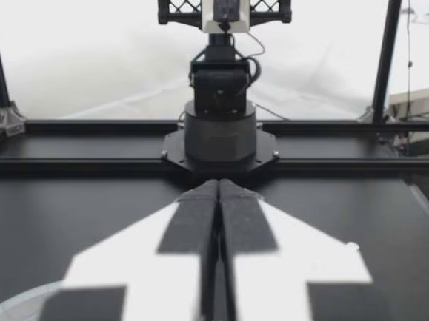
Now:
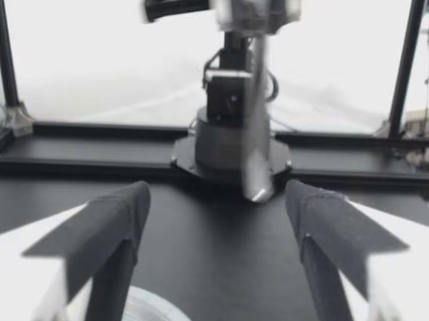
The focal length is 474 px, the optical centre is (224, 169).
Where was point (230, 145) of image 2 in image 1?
[218, 138]
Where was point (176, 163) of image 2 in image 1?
[167, 157]
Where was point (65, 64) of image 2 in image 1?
[53, 62]
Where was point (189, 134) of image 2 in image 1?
[178, 128]
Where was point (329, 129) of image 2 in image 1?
[315, 116]
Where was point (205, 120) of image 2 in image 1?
[193, 114]
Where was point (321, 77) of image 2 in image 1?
[306, 65]
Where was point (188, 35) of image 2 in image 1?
[174, 29]
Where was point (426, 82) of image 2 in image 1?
[409, 65]
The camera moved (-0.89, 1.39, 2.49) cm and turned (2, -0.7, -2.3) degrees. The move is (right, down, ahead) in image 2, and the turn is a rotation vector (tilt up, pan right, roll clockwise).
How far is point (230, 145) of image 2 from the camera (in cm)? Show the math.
Match in image 1: (218, 138)
Lens distortion: small
Without the rotation = (218, 138) rotated by (-2, 0.7, 2.3) degrees = (225, 154)
Shift in y = 154 - 145 = 9 px, too small to triangulate
Estimated depth ≈ 73.4 cm
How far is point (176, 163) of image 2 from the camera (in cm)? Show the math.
Match in image 1: (167, 157)
Lens distortion: small
Without the rotation = (167, 157) rotated by (-2, 0.7, 2.3) degrees = (173, 171)
Shift in y = 171 - 163 = 8 px, too small to triangulate
Estimated depth ≈ 77.8 cm
